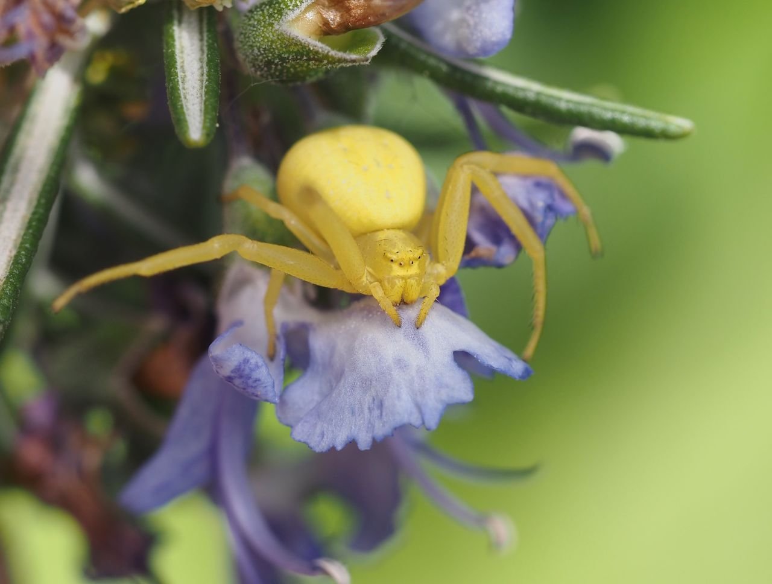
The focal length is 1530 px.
What's the as-the-crow-flies distance from the yellow crab spider at 370,222 to the blue flower at 353,361?
It's about 5 millimeters.
I'm checking: point 199,0 further than 120 millimeters from the camera? Reply YES or NO.
NO
How far is the narrow green leaf at 526,92 from me, looking through this camera?
58 millimeters from the camera.
Straight-line distance, the narrow green leaf at 526,92 to point 199,0?
Approximately 13 millimeters.
Would the blue flower at 353,361 be more than 100 millimeters from the camera in this shot? Reply YES or NO.
NO
What's the range from the camera to the yellow crab spider at 370,222?
Looks like 54 millimeters.
Less than 40 millimeters from the camera: is that where point 195,429 is? Reply YES or NO.
NO
